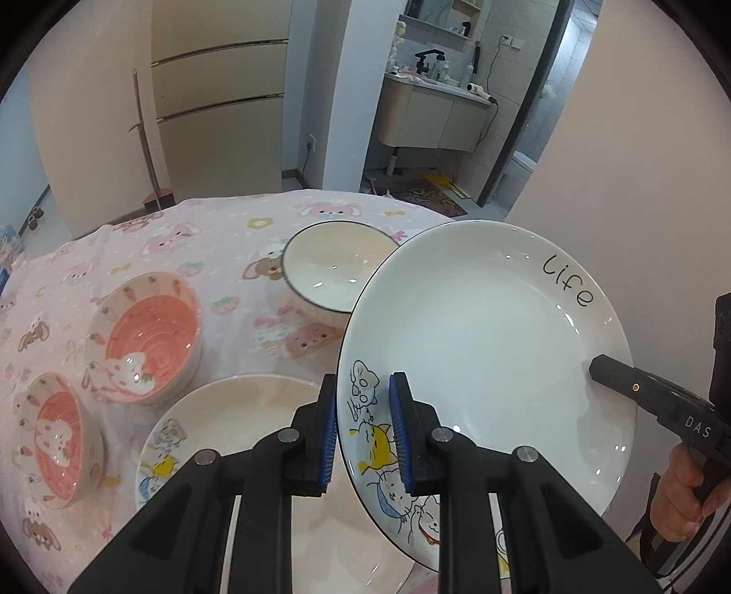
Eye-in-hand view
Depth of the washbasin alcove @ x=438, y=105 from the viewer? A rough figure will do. Approx. 122 cm
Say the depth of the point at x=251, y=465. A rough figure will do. Approx. 6 cm
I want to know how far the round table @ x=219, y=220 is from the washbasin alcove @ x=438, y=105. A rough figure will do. Approx. 146 cm
